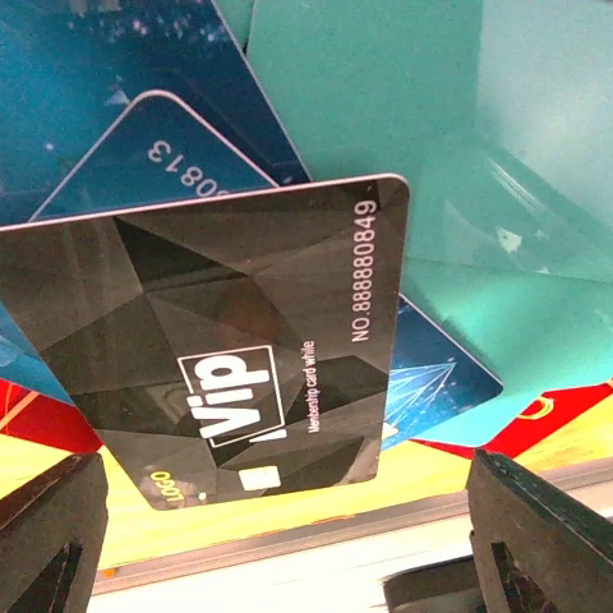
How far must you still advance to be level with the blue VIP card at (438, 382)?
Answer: Roughly 10 millimetres
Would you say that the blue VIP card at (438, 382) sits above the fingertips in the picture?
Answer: Yes
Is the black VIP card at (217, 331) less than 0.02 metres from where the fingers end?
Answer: No
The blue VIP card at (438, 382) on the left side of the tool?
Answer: No
